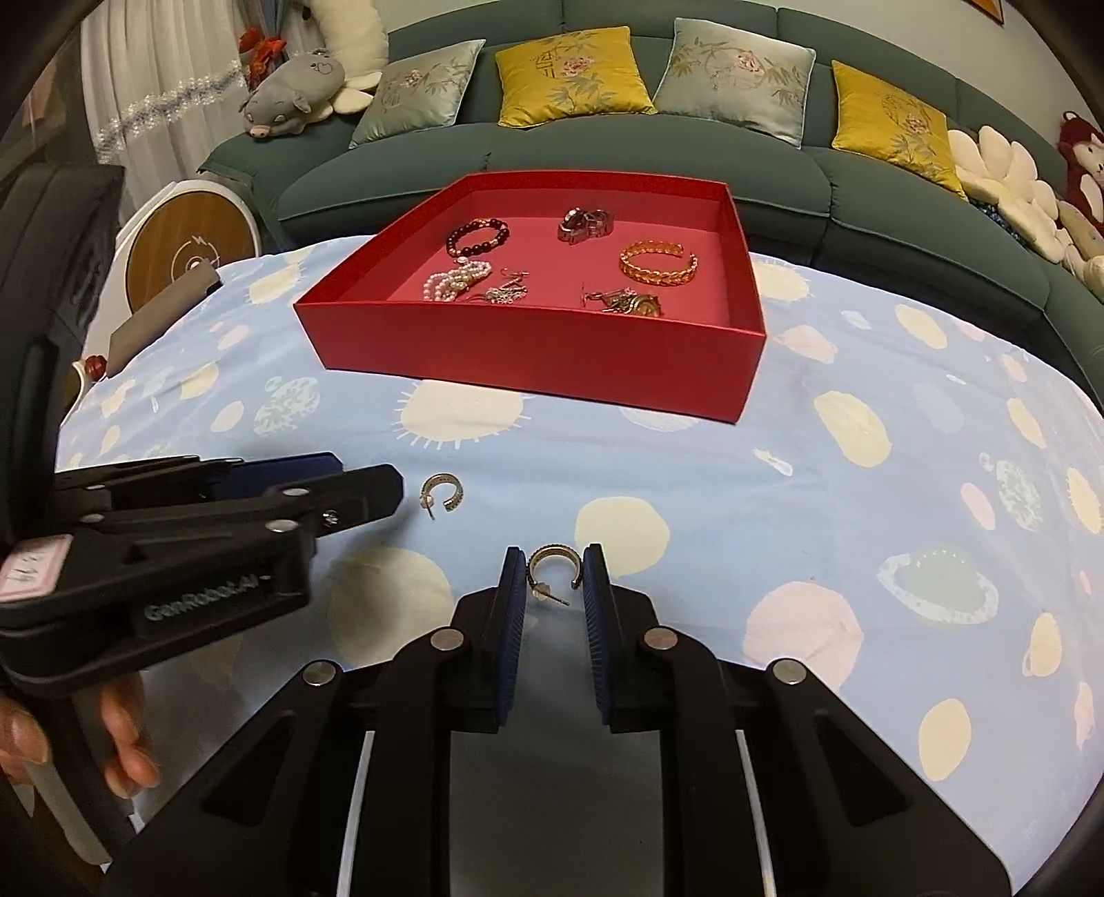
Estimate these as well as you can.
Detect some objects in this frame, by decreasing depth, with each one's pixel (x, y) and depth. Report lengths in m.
- red box: [570, 230]; 0.312 m
- white pearl bracelet: [446, 286]; 0.267 m
- amber bracelet: [640, 274]; 0.266 m

